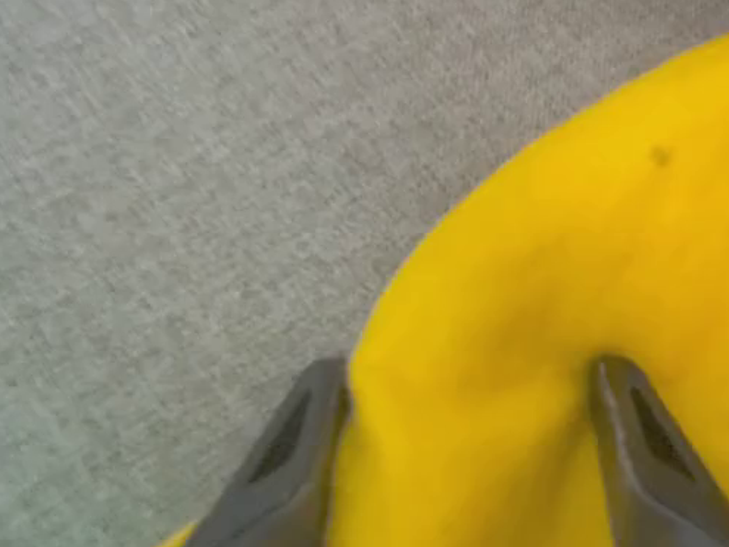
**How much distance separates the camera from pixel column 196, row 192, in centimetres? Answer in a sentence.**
The distance from the camera to pixel column 196, row 192 is 11.0 cm.

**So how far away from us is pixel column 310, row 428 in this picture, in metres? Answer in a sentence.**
Pixel column 310, row 428 has a depth from the camera of 0.089 m.

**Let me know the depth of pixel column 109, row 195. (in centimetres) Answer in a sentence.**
From the viewpoint of this photo, pixel column 109, row 195 is 11.1 cm away.

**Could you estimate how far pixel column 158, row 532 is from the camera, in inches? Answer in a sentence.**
The camera is separated from pixel column 158, row 532 by 3.7 in.

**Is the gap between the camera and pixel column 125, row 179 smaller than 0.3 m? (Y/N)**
Y

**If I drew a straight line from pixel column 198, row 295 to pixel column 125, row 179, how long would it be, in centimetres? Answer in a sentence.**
Pixel column 125, row 179 lies at a distance from pixel column 198, row 295 of about 2.2 cm.

